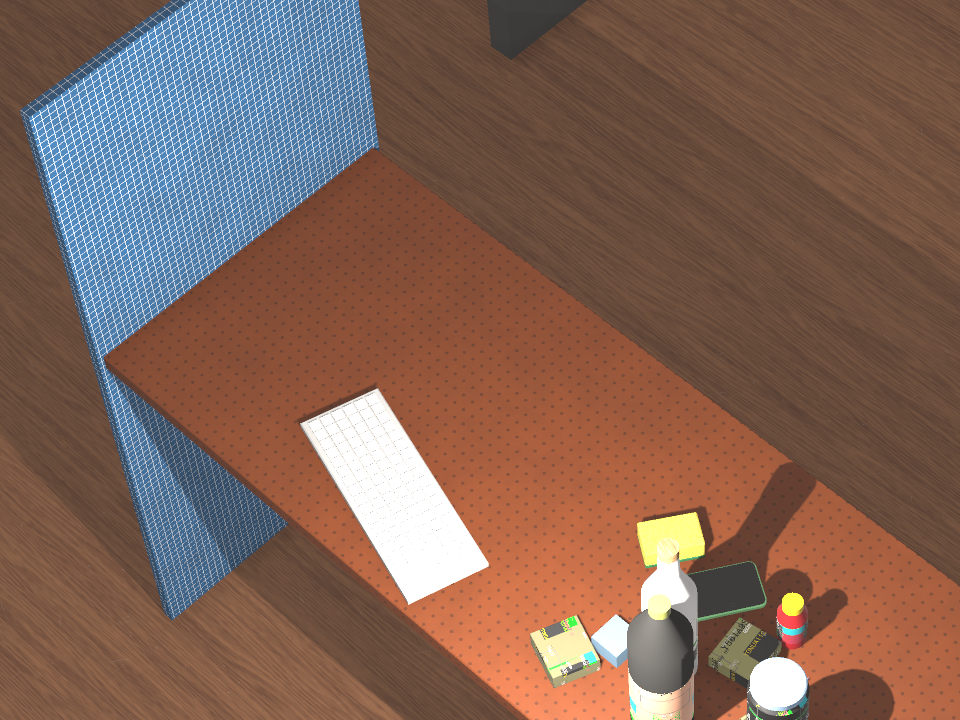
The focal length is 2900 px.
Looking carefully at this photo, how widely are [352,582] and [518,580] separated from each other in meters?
0.962

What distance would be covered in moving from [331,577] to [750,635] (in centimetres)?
121.7

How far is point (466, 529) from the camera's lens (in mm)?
4193

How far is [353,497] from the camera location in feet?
13.892

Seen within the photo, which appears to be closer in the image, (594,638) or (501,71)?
(594,638)

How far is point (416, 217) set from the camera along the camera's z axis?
4.564m

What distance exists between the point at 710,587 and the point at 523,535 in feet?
0.936

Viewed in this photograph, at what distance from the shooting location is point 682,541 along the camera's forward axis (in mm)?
4129

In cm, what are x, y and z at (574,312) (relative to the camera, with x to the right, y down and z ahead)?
(14.5, -7.3, 443.2)

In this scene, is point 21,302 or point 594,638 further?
point 21,302

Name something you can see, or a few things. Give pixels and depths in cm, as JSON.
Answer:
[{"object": "jar", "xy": [778, 691], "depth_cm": 384.2}, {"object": "keyboard", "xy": [394, 496], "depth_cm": 423.1}]

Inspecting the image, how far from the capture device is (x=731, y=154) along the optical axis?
18.357ft

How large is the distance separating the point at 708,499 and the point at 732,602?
0.184 metres

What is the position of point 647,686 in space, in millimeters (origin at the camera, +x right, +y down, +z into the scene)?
(222, 433, 3842)

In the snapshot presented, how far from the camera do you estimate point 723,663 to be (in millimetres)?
4017

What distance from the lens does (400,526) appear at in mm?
4202

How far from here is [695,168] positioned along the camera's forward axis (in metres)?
5.580
